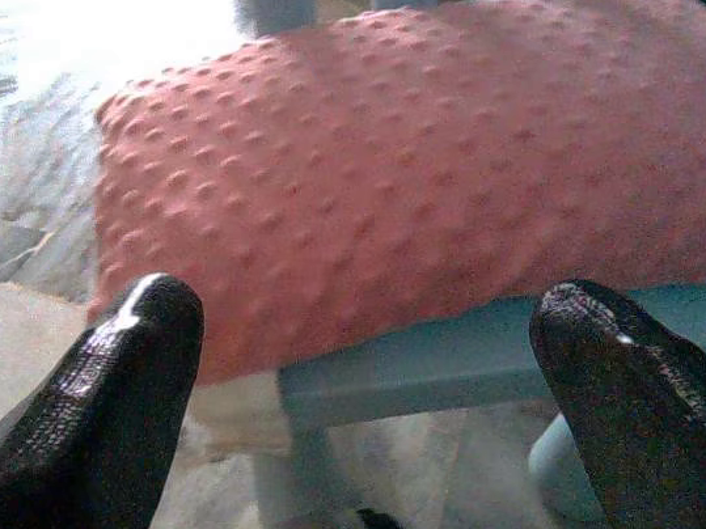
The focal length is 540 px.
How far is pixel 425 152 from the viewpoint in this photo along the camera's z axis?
272 mm

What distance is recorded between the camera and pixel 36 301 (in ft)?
2.406

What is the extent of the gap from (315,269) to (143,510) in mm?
177

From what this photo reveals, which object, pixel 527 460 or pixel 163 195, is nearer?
pixel 163 195

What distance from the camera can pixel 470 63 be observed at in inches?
12.30

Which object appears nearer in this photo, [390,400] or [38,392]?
[38,392]

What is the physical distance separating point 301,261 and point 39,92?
1.089 meters

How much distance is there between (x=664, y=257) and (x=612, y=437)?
22.5 centimetres

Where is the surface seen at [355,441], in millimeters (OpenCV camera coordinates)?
(3, 192, 579)

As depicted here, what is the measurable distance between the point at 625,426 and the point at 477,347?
21.7cm

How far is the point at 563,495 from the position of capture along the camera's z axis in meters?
0.503

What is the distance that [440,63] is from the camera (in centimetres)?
31.4

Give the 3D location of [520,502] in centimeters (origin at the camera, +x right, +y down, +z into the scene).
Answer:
(16.6, 23.6, 53.3)

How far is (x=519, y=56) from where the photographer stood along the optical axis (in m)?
0.314

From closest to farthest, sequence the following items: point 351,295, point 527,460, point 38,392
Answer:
point 38,392 → point 351,295 → point 527,460

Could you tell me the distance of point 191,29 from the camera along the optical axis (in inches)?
47.56

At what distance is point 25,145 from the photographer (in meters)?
0.960

